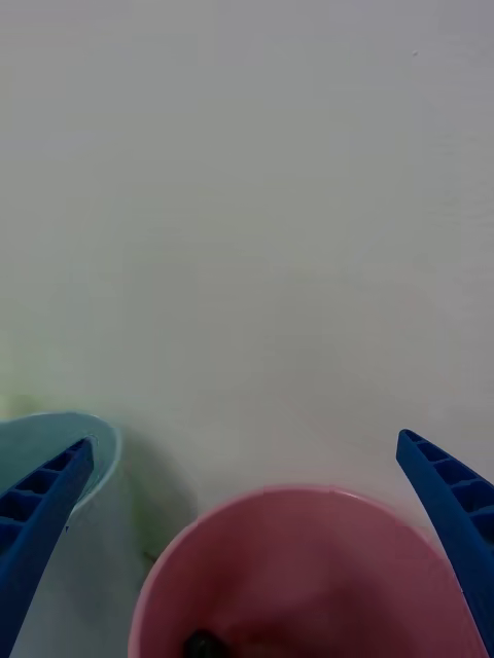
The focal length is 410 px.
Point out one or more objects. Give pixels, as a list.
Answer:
- PET bottle (203, 646)

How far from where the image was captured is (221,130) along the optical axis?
0.232 m

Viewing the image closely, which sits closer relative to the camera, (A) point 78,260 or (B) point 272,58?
(B) point 272,58

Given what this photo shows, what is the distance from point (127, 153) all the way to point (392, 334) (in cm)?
20.9

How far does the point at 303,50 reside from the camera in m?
0.197

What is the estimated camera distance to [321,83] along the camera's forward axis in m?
0.198

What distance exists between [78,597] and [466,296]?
0.319 m

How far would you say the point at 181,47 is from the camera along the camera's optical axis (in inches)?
8.99

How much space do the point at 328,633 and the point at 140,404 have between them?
230 mm

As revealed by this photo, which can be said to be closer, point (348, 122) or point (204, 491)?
point (348, 122)

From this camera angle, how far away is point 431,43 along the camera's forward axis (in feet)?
0.564

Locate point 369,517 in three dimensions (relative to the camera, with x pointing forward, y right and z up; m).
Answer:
(0.248, 0.079, -0.115)

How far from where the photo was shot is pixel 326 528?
0.265 m

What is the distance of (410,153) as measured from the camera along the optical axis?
188 millimetres

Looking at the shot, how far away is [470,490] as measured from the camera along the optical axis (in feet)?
0.352

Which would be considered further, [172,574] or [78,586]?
[78,586]

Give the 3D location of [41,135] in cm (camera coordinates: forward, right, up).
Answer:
(31.1, -15.6, 15.4)

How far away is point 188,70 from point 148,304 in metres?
0.161
